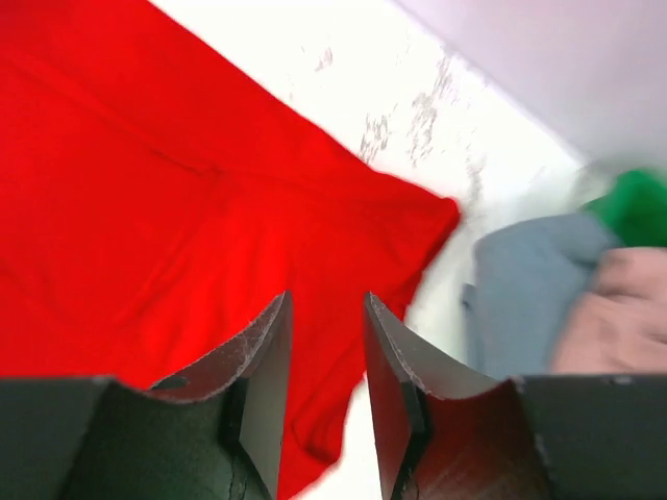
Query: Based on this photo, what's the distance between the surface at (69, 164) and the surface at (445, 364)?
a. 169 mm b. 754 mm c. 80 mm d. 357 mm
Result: d. 357 mm
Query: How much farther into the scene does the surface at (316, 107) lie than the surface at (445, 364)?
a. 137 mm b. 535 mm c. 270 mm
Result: c. 270 mm
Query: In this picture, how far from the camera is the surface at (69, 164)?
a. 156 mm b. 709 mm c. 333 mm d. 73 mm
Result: c. 333 mm
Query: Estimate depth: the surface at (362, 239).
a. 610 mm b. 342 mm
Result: b. 342 mm
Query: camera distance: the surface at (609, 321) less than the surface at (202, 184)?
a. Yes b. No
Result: a. Yes
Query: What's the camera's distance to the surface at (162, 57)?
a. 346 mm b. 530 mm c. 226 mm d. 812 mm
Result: a. 346 mm
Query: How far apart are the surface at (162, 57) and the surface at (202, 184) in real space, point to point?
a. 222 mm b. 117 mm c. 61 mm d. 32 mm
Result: b. 117 mm
